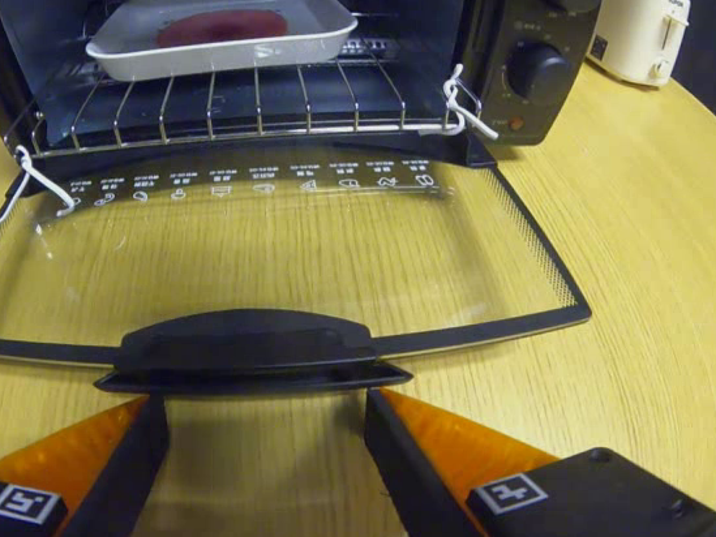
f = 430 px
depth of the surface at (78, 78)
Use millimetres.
211mm
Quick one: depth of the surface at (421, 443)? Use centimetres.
11.4cm
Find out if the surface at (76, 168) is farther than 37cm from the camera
No
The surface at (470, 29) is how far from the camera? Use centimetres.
18.0cm
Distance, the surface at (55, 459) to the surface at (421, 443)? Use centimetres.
10.2cm
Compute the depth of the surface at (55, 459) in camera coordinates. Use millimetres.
84mm
